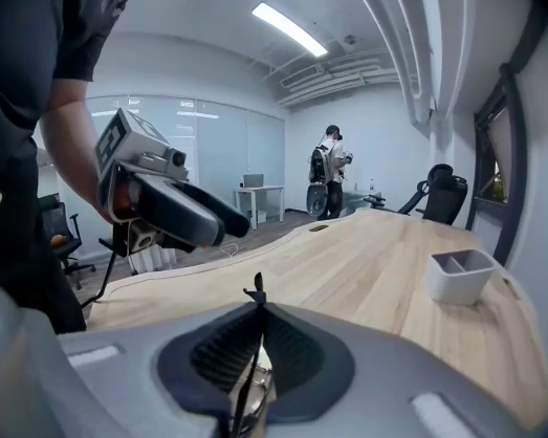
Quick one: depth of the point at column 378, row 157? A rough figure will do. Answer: 102in
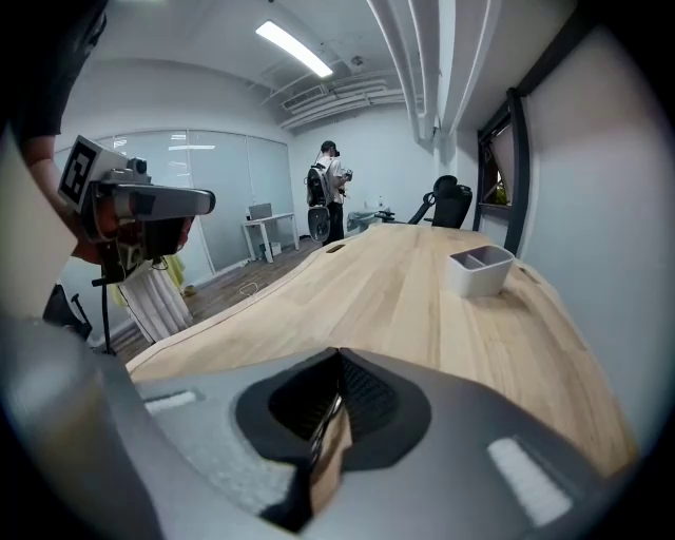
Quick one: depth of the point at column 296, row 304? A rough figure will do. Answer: 12in
